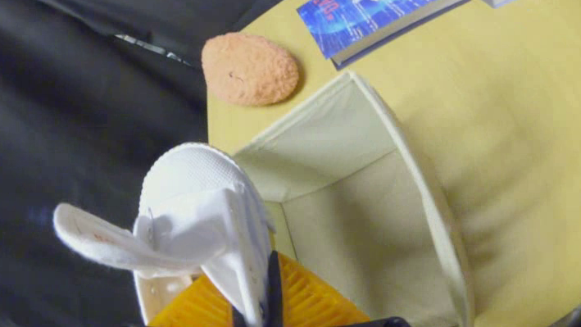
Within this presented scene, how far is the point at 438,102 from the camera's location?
0.28 meters

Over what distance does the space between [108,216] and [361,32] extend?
59.4 centimetres

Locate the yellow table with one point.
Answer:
(546, 122)

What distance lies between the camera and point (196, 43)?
69.8cm

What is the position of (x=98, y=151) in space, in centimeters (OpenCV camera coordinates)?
(-40.6, -2.8, 46.9)

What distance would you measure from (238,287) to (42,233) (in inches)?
18.92

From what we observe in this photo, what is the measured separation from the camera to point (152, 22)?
58.0cm

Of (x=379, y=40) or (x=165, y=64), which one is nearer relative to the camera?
(x=379, y=40)

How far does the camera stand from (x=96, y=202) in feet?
1.42

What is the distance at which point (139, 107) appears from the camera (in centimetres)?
59.9

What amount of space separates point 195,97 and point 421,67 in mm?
658

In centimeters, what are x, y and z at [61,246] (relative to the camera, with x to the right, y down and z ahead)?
(-41.6, 18.3, 34.0)

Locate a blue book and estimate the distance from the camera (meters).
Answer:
(379, 3), 0.323 meters

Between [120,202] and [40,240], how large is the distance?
0.21 m

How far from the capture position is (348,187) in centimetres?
30.8

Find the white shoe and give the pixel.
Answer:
(198, 212)

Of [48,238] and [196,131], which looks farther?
[196,131]

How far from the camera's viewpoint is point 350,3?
0.35 m

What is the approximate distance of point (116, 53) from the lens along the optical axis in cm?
55.4

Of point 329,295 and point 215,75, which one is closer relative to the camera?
point 329,295
